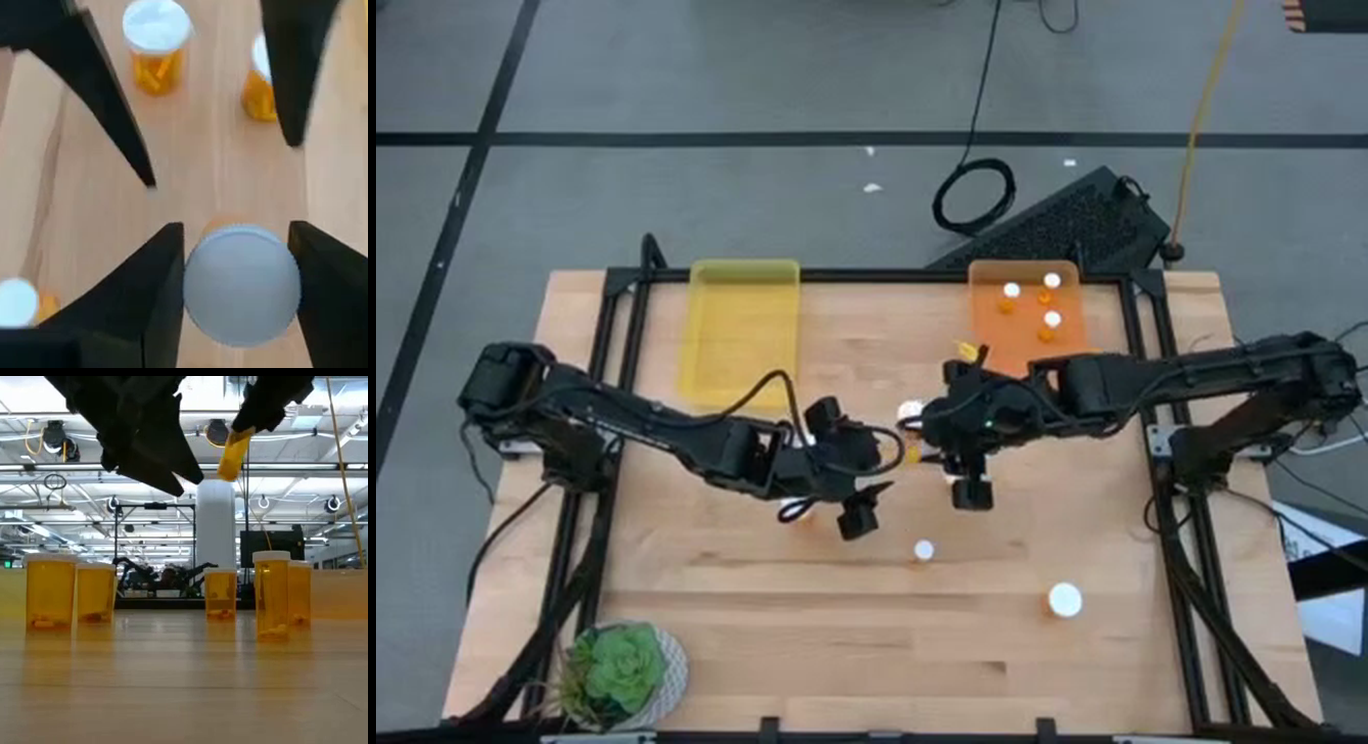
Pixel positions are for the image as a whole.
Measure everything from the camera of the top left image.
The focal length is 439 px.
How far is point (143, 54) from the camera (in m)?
0.294
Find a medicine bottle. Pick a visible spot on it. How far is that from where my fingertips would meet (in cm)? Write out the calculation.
Where the fingertips would meet: at (233, 238), depth: about 10.9 cm
Medicine bottle: at (240, 286), depth: about 9.4 cm
Forward = object depth - fingertip depth = 9.4 - 10.9 = -1.5 cm
Right of the fingertips: about 0.0 cm
Down from the fingertips: about 0.8 cm
Distance = sqrt(forward^2 + right^2 + down^2) = sqrt((-1.5)^2 + 0.0^2 + 0.8^2) = 1.7 cm
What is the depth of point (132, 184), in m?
0.321
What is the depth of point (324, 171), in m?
0.332
